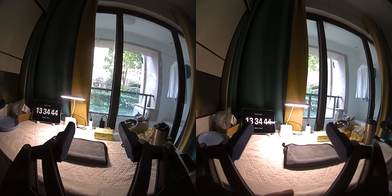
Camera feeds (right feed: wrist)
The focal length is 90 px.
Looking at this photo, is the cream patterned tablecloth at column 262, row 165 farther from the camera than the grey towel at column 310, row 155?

No

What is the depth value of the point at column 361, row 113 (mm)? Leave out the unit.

2087

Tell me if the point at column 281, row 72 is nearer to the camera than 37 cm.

No

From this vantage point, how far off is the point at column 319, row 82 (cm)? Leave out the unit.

89.1

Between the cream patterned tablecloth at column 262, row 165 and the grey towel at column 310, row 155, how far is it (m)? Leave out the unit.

0.236

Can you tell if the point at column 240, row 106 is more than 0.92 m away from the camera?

No

